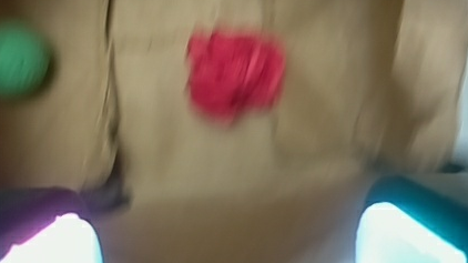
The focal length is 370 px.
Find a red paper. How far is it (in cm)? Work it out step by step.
Location: (235, 74)
Opposite edges: (189, 76), (283, 76)
Span in the image = 283 - 189 = 94 px
Real span ≈ 5.6 cm
Depth = focal length × real span / span in the image = 370 × 5.6 / 94 = 22.0 cm
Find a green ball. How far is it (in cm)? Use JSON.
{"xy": [11, 61], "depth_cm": 20.5}
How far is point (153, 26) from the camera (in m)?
0.237
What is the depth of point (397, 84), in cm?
15.0
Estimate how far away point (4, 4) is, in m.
0.228
